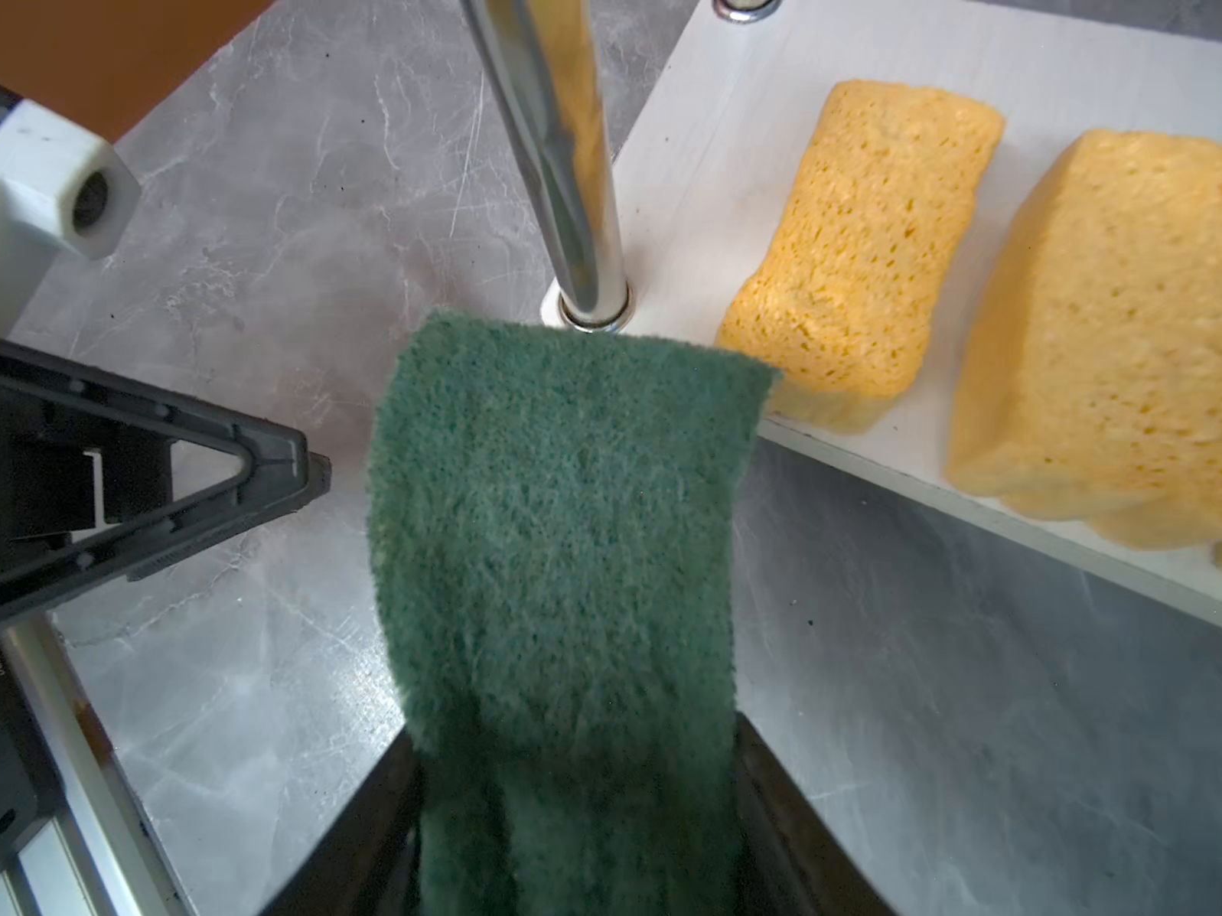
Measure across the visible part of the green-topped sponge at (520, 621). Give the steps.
Physical size ≈ 5.7 cm
Opposite edges: (380, 611), (731, 637)
Size in the image = √((731 − 380)² + (637 − 611)²) = 352 px
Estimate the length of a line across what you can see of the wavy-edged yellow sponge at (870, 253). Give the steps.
Physical size ≈ 5.0 cm
Opposite edges: (784, 213), (940, 286)
Size in the image = √((940 − 784)² + (286 − 213)²) = 172 px
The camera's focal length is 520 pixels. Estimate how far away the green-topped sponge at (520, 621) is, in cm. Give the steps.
Depth = focal length × physical size ÷ size in the image = 520 × 5.7 ÷ 352 = 8.4 cm
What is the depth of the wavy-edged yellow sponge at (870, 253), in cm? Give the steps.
Depth = focal length × physical size ÷ size in the image = 520 × 5.0 ÷ 172 = 15.1 cm
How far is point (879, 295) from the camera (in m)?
0.153
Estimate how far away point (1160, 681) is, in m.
0.195
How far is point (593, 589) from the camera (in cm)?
8.4
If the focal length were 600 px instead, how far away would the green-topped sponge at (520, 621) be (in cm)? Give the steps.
Depth = focal length × physical size ÷ size in the image = 600 × 5.7 ÷ 352 = 9.7 cm
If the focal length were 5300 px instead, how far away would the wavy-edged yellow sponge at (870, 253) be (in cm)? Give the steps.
Depth = focal length × physical size ÷ size in the image = 5300 × 5.0 ÷ 172 = 154.1 cm
